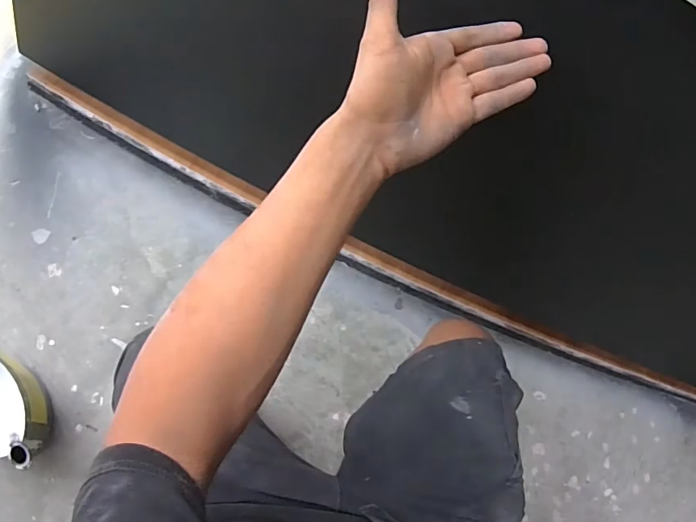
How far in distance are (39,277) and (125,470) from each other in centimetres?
59.5

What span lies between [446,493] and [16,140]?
893 mm

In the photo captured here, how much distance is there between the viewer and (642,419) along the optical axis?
3.417 feet

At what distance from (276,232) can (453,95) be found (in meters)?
0.17

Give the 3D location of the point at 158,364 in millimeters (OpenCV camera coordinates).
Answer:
(-122, 68, 296)

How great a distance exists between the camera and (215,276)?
316mm

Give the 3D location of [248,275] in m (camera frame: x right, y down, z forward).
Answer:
(-0.064, 0.010, 0.314)

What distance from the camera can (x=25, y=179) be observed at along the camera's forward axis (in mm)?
740

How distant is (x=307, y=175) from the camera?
32.7 cm

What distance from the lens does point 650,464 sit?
1012mm

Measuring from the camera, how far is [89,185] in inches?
31.12

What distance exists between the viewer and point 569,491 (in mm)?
899

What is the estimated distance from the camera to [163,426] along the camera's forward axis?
11.29 inches

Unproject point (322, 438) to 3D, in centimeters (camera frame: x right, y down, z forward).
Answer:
(-4.9, 30.0, 79.9)

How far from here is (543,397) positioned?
97.6 cm
